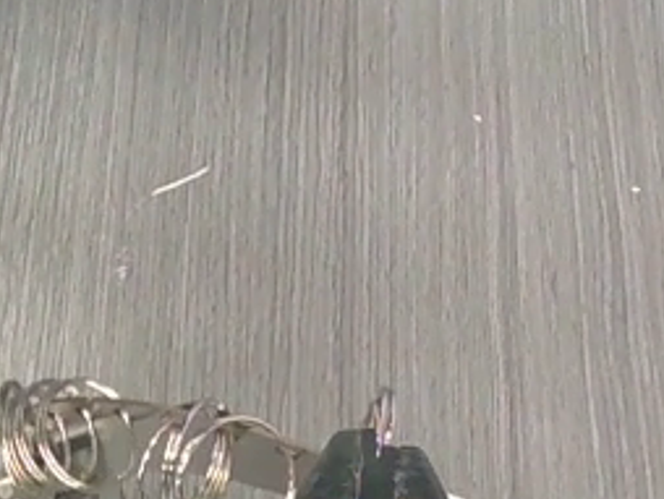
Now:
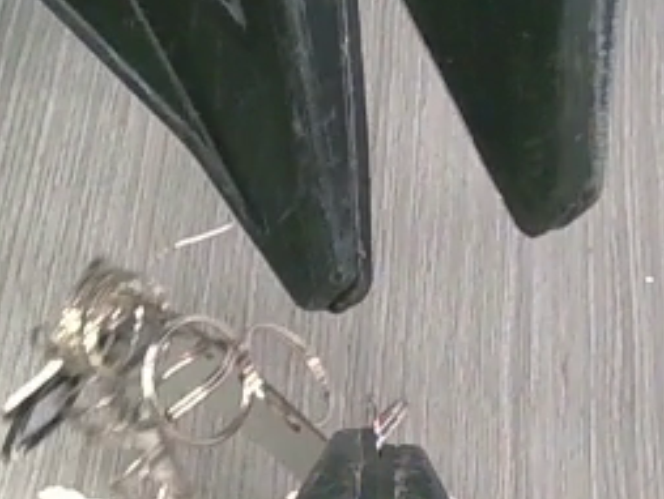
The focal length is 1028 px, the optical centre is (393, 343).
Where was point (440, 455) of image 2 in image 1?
[433, 381]
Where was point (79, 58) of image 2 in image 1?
[41, 14]
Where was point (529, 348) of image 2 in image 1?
[516, 268]
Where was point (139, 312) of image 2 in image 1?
moved
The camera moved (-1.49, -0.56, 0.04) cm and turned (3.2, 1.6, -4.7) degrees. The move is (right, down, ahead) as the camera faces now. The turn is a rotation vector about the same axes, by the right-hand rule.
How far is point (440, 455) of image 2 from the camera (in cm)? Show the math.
Same point in image 1: (433, 381)
Lens distortion: small
With the camera's turn undone = (433, 381) rotated by (-3.2, -1.6, 4.7) degrees = (399, 441)
Parallax in x = 399 - 440 = -41 px
Pixels from centre = 399 - 393 = 6 px
Depth = (focal length · move right - pixels from centre · move ahead) / parallax = (1028 · (-1.49) - 6 · 0.04) / (-41) = (-1531.72 - 0.24) / (-41) = -1531.96 / (-41) = 37.4 cm
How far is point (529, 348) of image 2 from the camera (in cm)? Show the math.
Same point in image 1: (516, 268)
Lens distortion: small
With the camera's turn undone = (516, 268) rotated by (-3.2, -1.6, 4.7) degrees = (490, 335)
Parallax in x = 490 - 529 = -39 px
Pixels from centre = 490 - 393 = 97 px
Depth = (focal length · move right - pixels from centre · move ahead) / parallax = (1028 · (-1.49) - 97 · 0.04) / (-39) = (-1531.72 - 3.88) / (-39) = -1535.6 / (-39) = 39.4 cm
